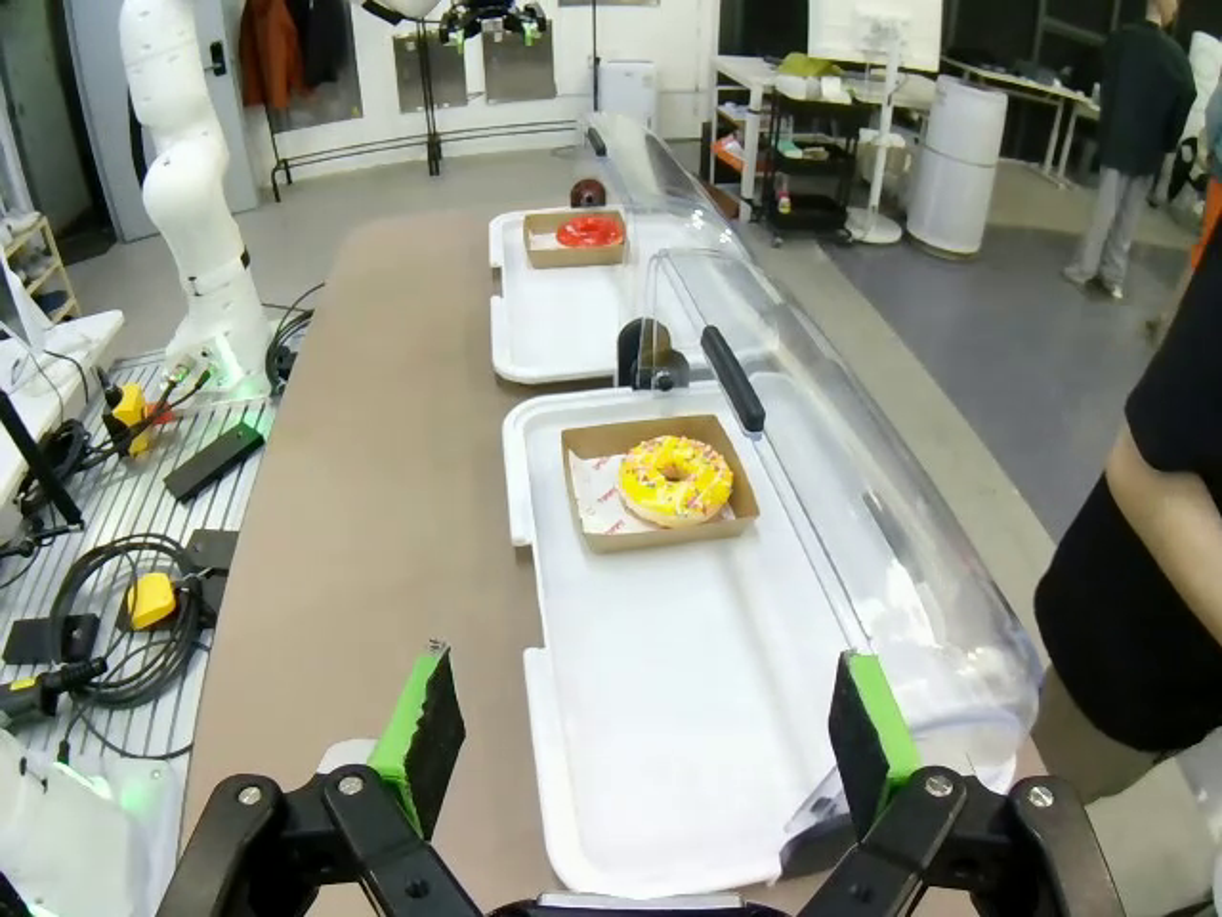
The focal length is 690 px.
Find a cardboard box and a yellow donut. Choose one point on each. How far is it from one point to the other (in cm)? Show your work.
Cardboard box: at (617, 438), depth ≈ 61.7 cm
Yellow donut: at (676, 482), depth ≈ 57.0 cm
Difference across the image ≈ 6.2 cm
Depth difference = 61.7 - 57.0 = 4.7 cm
Total distance = √(difference across the image² + depth difference²) = √(6.2² + 4.7²) = 7.8 cm
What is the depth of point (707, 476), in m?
0.559
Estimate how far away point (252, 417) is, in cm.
92.0
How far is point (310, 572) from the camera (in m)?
0.536
